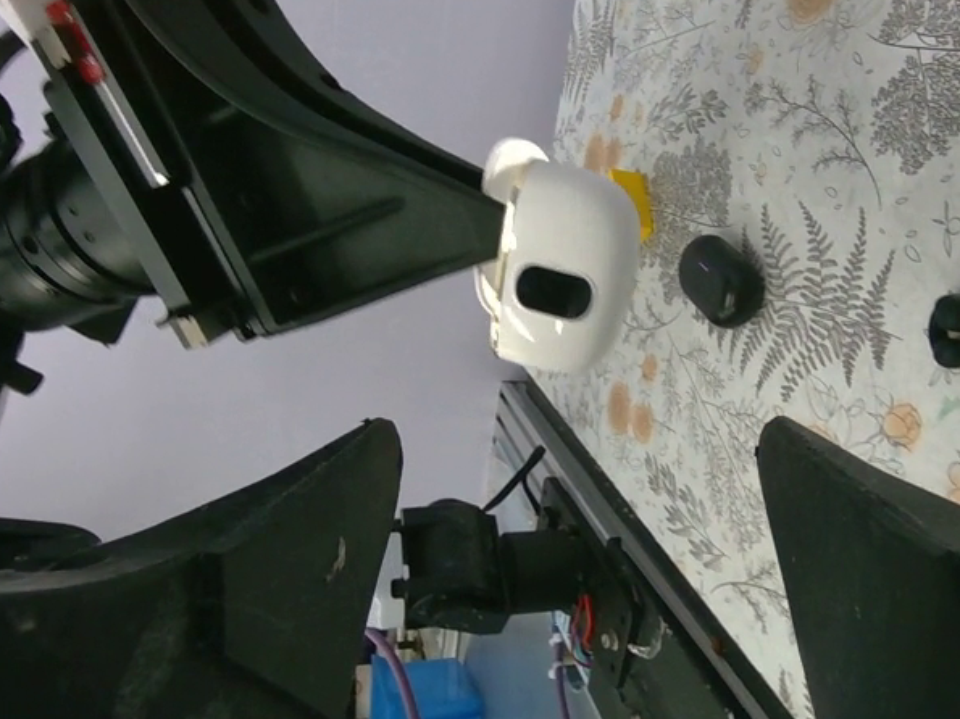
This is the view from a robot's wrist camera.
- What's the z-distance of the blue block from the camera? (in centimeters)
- 88.1 centimeters
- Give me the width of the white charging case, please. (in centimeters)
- 3.3 centimeters
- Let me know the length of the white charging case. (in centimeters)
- 5.1 centimeters
